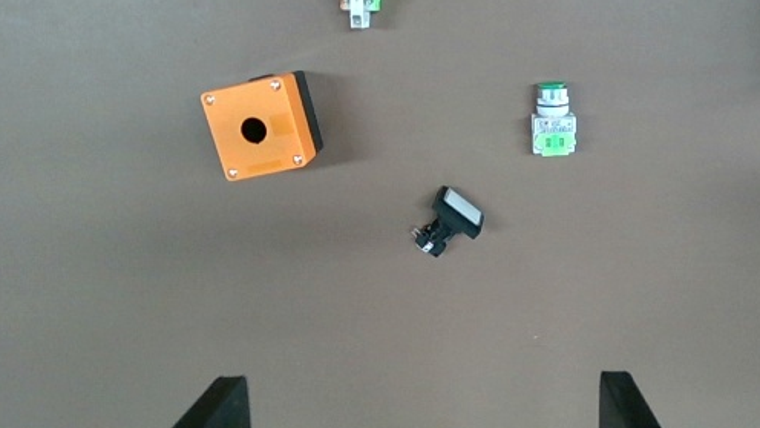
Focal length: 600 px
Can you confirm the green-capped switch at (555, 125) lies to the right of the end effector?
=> Yes.
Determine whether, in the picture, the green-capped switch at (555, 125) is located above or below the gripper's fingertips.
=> Above.
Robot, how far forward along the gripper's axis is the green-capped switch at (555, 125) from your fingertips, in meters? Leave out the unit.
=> 0.369
